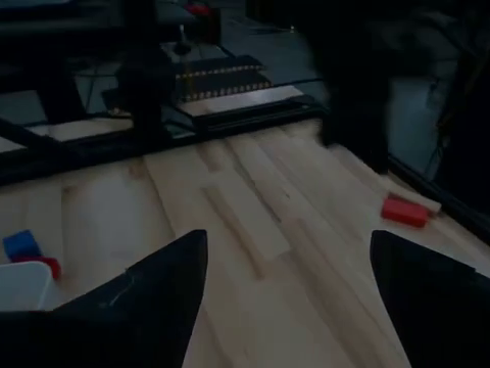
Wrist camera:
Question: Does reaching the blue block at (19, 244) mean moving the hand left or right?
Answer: left

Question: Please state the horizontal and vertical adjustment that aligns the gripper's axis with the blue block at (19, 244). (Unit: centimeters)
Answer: left 30.1 centimeters and down 15.1 centimeters

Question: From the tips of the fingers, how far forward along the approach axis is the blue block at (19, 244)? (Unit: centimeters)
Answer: 25.1 centimeters

